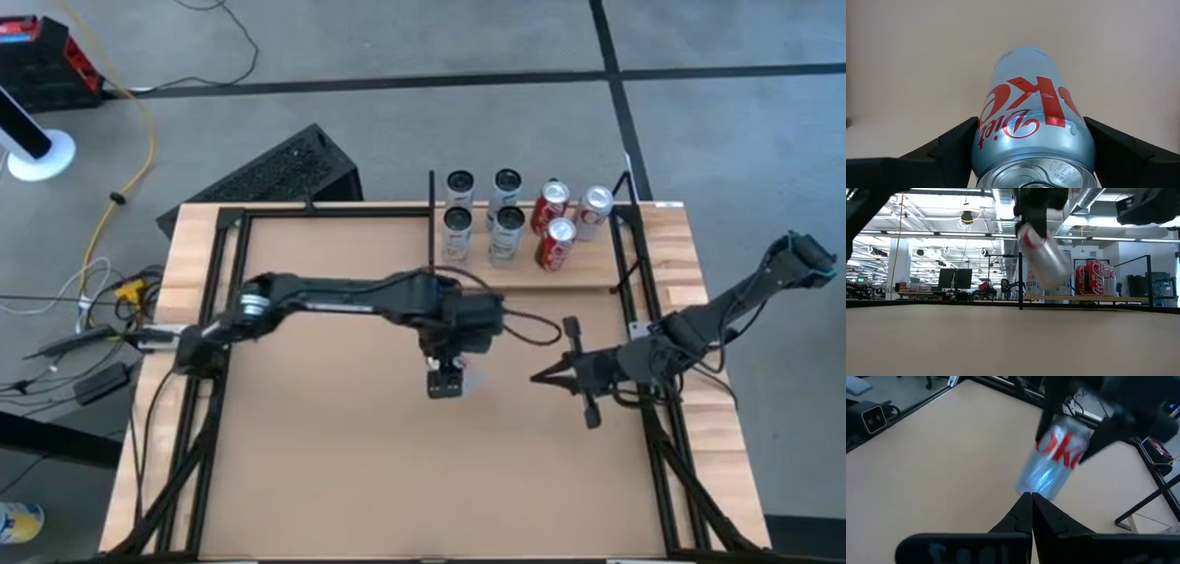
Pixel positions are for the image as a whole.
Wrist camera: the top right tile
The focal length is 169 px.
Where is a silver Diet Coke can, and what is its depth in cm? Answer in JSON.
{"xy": [1032, 128], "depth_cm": 6.8}
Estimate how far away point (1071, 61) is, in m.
0.23
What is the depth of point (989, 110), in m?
0.09
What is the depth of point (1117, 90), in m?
0.25
